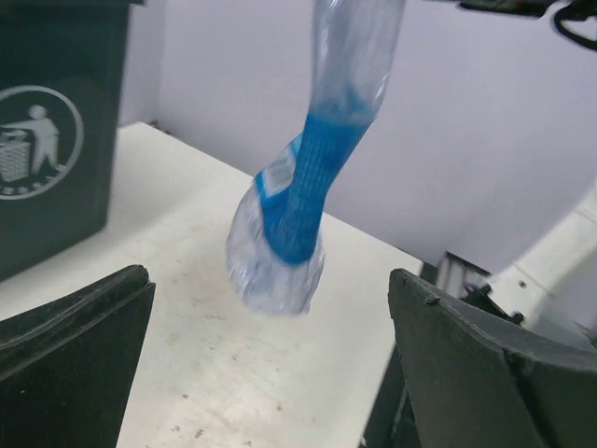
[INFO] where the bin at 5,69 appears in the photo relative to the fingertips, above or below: above
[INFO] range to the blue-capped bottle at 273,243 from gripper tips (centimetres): 3.3
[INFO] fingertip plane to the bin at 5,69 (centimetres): 25.3
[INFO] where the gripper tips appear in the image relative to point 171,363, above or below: above
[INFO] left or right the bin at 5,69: left
